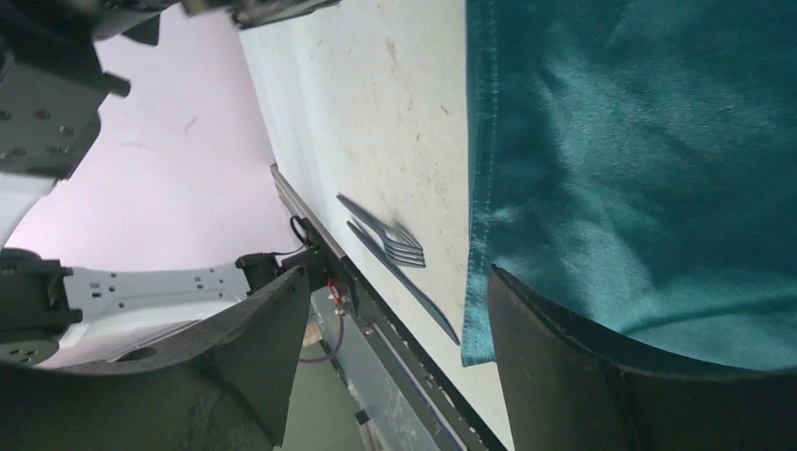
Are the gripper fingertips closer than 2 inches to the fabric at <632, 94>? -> no
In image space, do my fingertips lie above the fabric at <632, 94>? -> No.
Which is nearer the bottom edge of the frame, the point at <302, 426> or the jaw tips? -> The point at <302, 426> is nearer the bottom of the frame than the jaw tips.
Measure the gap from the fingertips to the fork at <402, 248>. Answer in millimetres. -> 162 millimetres away.
